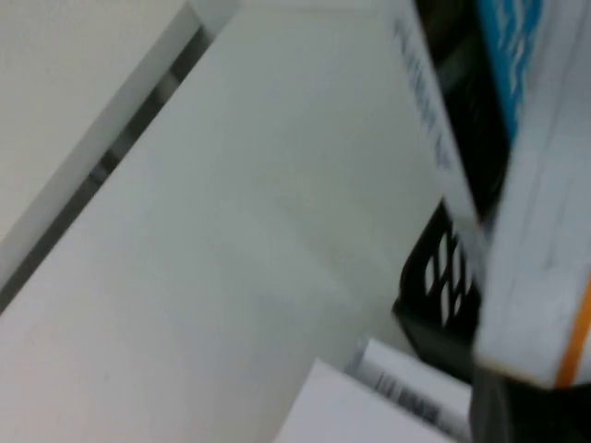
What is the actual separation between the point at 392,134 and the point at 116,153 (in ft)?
1.18

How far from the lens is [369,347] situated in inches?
11.42

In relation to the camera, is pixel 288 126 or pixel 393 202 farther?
pixel 288 126

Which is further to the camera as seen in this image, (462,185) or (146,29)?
(146,29)

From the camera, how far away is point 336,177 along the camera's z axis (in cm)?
42.1

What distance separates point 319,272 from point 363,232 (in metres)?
0.04

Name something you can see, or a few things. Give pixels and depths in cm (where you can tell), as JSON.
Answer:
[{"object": "counter", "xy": [232, 232], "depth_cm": 43.8}, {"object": "book", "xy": [536, 232]}]

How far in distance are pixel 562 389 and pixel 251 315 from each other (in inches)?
12.07

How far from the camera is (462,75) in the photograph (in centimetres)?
16.6

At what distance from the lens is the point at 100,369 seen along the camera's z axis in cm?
42.2

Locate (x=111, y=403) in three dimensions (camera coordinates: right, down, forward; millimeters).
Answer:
(-130, 121, 402)

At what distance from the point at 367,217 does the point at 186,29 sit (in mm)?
398

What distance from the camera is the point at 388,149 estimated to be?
414 millimetres

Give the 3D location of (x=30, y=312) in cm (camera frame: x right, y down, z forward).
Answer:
(-22.7, 6.7, 48.8)

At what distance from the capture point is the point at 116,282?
18.22 inches

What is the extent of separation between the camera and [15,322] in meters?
0.49

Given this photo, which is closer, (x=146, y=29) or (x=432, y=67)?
(x=432, y=67)

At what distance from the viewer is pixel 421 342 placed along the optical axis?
0.26 meters
